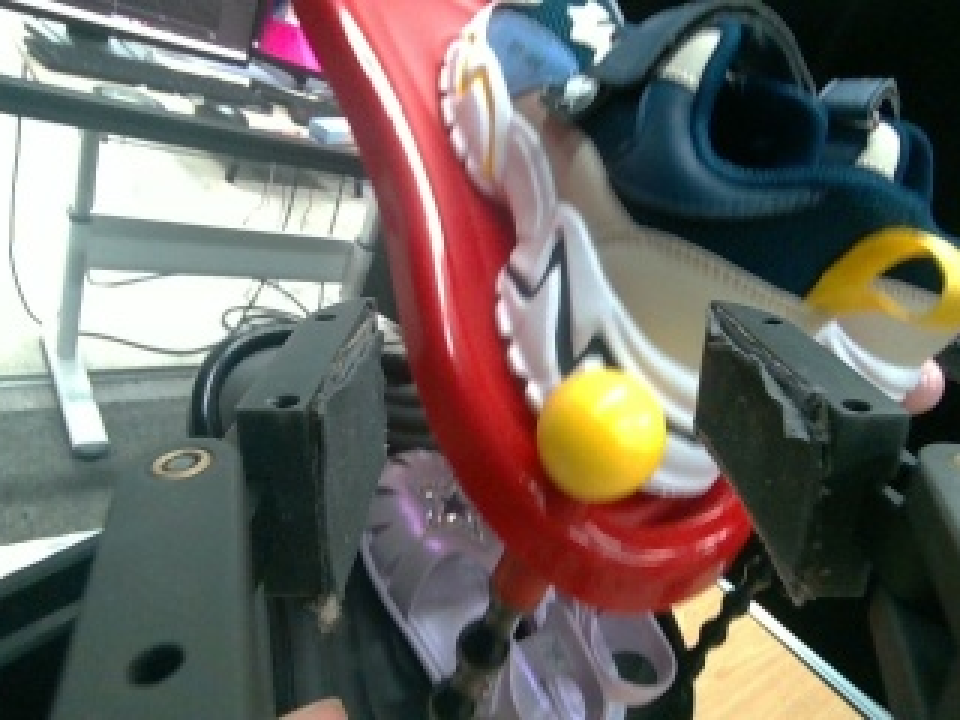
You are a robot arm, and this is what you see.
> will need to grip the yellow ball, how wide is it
3.0 centimetres
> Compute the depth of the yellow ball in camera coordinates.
15.1 centimetres
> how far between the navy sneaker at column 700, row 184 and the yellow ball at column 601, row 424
6.5 centimetres
